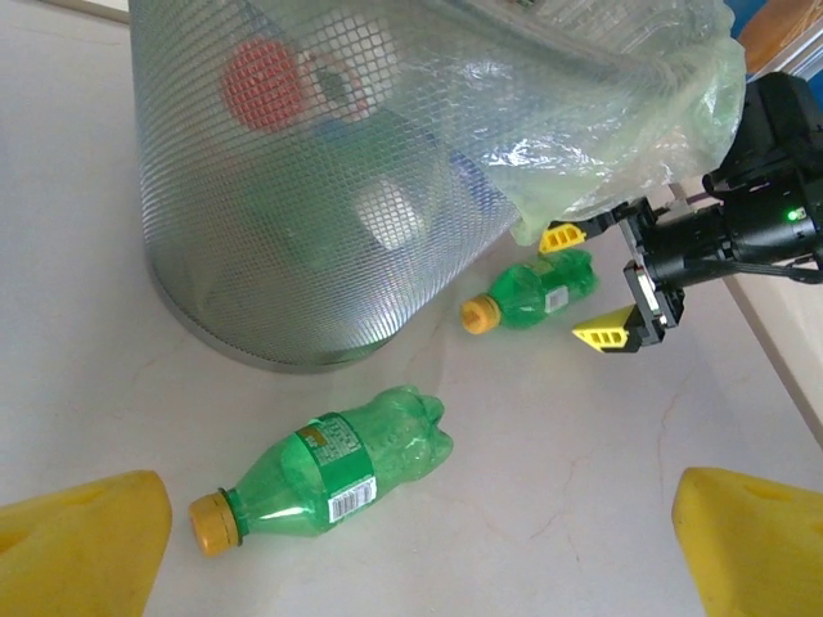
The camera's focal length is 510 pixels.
**Question:** Measured side to side, is the green bottle at (341, 463) larger than 1.2 in?
A: No
B: Yes
**Answer:** B: Yes

**Question:** What's the biggest dimension of the green bottle at (341, 463)?
A: 3.0 in
B: 13.2 in
C: 6.3 in
**Answer:** C: 6.3 in

**Question:** What's the distance from my viewpoint to the green bottle at (341, 463)?
A: 21.5 in
B: 41.8 in
C: 5.7 in
D: 11.0 in
**Answer:** D: 11.0 in

